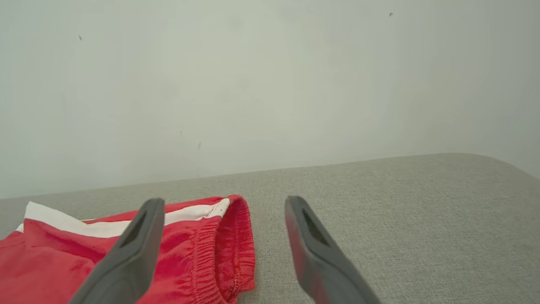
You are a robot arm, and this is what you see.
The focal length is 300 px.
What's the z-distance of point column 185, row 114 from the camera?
About 63.6 cm.
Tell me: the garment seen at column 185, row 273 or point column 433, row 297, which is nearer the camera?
The garment seen at column 185, row 273 is closest.
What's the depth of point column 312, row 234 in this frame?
Around 9.4 cm.
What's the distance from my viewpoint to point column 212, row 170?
It's about 67.9 cm away.
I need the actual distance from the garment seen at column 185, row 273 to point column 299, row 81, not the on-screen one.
About 49.1 cm, straight-line.
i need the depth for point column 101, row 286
Estimated at 6.6 cm.
